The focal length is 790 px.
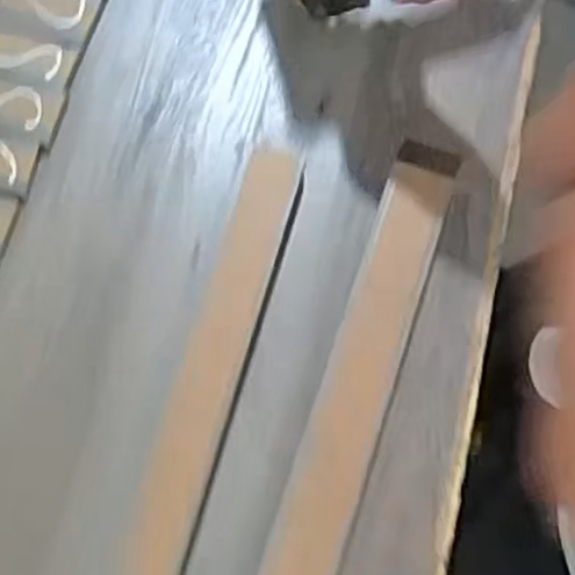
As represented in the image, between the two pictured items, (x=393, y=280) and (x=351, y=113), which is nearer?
(x=393, y=280)

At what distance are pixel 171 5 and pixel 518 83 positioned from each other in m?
0.25

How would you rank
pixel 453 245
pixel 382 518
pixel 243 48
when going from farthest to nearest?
pixel 243 48, pixel 453 245, pixel 382 518

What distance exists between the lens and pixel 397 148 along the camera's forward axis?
0.54 metres

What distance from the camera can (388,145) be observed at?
542mm

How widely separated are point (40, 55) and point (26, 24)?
0.03 metres

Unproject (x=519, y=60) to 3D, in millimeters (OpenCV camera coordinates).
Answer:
(159, -157, 562)

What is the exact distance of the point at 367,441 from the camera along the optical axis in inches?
18.56

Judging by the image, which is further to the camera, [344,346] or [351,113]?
[351,113]

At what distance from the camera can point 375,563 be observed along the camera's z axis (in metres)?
0.46

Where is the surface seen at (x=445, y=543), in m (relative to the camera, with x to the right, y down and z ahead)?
(0.092, 0.150, 0.475)

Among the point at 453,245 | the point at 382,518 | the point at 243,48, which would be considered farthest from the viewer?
the point at 243,48

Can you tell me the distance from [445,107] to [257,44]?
0.14 metres

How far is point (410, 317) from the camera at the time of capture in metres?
0.49

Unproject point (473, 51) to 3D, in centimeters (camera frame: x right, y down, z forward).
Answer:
(13.0, -16.7, 57.2)

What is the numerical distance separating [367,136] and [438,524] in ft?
0.83

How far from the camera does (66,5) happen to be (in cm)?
55.0

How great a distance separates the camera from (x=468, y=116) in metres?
0.56

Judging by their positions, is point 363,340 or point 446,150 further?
point 446,150

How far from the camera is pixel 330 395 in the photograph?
475mm

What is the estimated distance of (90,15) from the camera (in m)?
0.55

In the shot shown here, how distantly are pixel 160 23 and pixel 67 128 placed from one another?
0.11m

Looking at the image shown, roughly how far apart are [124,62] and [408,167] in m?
0.21
